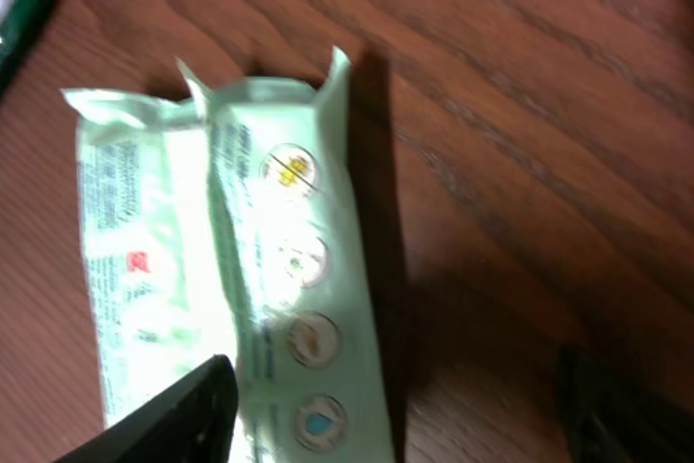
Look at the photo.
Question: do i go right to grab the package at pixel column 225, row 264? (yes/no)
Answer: no

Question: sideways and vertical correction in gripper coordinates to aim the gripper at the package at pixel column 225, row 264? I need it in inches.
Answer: Move the gripper 1.4 inches left and 1.0 inches up.

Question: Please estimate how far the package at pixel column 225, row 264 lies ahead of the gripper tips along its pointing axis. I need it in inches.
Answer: 0.5 inches ahead.

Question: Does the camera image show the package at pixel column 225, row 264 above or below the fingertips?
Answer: In the camera image, the package at pixel column 225, row 264 is above the fingertips.

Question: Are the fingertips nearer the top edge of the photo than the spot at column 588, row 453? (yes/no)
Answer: Yes.

